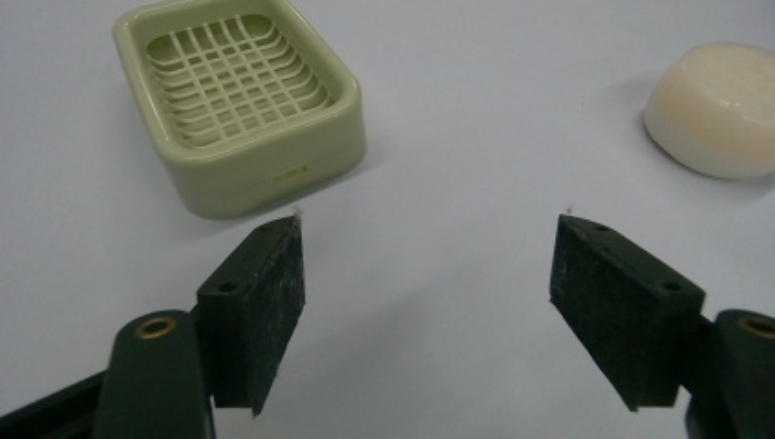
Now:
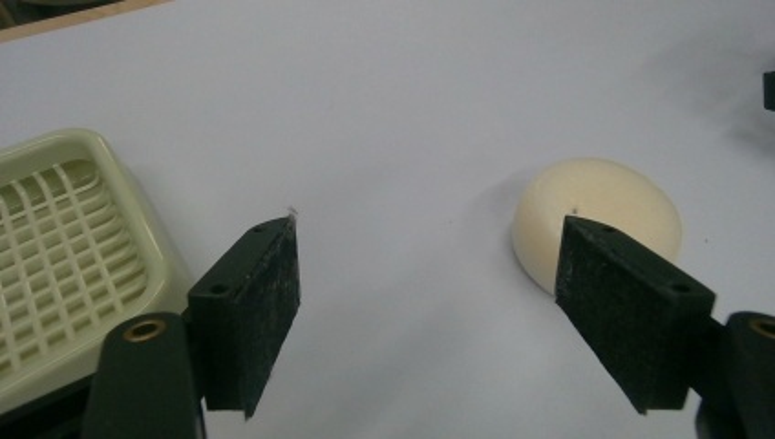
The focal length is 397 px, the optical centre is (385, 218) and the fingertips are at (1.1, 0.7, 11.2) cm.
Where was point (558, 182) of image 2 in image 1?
[704, 61]
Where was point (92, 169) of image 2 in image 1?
[267, 23]
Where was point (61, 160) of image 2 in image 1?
[242, 12]
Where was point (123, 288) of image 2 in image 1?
[304, 105]
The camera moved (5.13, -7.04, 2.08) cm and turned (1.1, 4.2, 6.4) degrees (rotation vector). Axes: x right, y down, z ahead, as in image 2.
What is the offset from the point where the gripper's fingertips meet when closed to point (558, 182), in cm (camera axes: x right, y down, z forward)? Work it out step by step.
Match in image 1: (704, 61)
Lens distortion: small
With the camera's turn undone = (704, 61) rotated by (-1.1, -4.2, -6.4) degrees = (639, 47)
Shift in y = 47 - 182 = -135 px
Pixels from centre = 47 - 218 = -171 px
Depth = (focal length * move down - pixels from centre * move ahead) / shift = (397 * (-7.04) - (-171) * 2.08) / (-135) = (-2794.88 - (-355.68)) / (-135) = -2439.2 / (-135) = 18.1 cm
Right of the camera = (x - centre x) * depth / focal length = (558 - 385) * 18.1 / 397 = 7.9 cm
Down from the camera = (y - centre y) * depth / focal length = (182 - 218) * 18.1 / 397 = -1.6 cm
Offset = (right, down, depth) - fingertips = (7.9, -1.6, 18.1) - (1.1, 0.7, 11.2) = (6.8, -2.3, 6.9) cm
If I closed now, would that point be between the fingertips? no
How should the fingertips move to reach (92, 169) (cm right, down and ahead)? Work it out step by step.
Match in image 1: (267, 23)
Lens distortion: small
With the camera's turn undone = (267, 23) rotated by (-1.1, -4.2, -6.4) degrees = (215, 43)
Shift in y = 43 - 169 = -126 px
Pixels from centre = 43 - 218 = -175 px
Depth = (focal length * move down - pixels from centre * move ahead) / shift = (397 * (-7.04) - (-175) * 2.08) / (-126) = (-2794.88 - (-364)) / (-126) = -2430.88 / (-126) = 19.3 cm
Right of the camera: about -14.4 cm
Down from the camera: about -2.4 cm
Offset = (right, down, depth) - fingertips = (-14.4, -2.4, 19.3) - (1.1, 0.7, 11.2) = (-15.5, -3.1, 8.1) cm
If I closed now, would that point be between the fingertips? no
